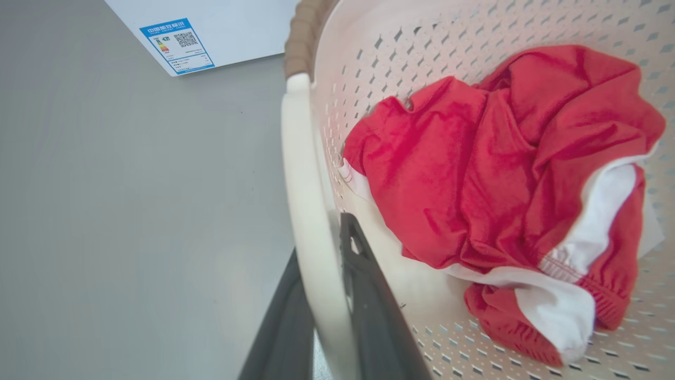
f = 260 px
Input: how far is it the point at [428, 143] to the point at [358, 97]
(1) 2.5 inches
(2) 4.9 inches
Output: 1
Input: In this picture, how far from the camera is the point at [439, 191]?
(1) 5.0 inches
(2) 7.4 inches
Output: 2
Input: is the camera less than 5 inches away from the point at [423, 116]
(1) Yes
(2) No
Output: 2
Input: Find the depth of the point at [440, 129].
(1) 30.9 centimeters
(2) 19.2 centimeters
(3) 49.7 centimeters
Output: 2
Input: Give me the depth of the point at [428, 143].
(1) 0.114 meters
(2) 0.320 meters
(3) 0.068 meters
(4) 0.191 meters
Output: 4
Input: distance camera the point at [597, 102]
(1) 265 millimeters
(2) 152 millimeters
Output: 2
